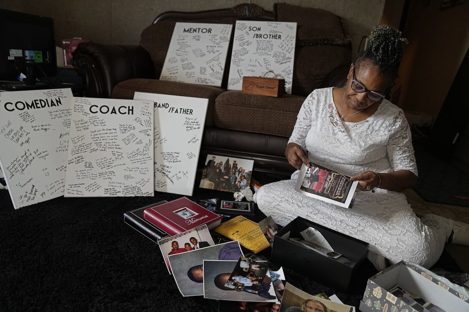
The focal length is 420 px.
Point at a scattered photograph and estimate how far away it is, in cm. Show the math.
Location: (195, 265)
Edge pixels: (174, 279), (238, 242)
Span in the image = sqrt((238 - 174)^2 + (279 - 242)^2) = 74 px
Actual span ≈ 25.4 cm
Distance = focal length * actual span / span in the image = 420 * 25.4 / 74 = 144.2 cm
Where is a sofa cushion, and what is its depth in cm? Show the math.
Location: (169, 89)
Edge pixels: (117, 84), (216, 96)
Span in the image = sqrt((216 - 117)^2 + (96 - 84)^2) = 100 px
Actual span ≈ 51.2 cm
Distance = focal length * actual span / span in the image = 420 * 51.2 / 100 = 215.0 cm
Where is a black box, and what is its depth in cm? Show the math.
Location: (317, 259)
Edge pixels: (274, 240), (359, 267)
Span in the image = sqrt((359 - 274)^2 + (267 - 240)^2) = 89 px
Actual span ≈ 31.4 cm
Distance = focal length * actual span / span in the image = 420 * 31.4 / 89 = 148.2 cm
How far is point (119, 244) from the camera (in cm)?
159.5
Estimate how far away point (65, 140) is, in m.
1.906
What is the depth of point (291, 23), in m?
2.540
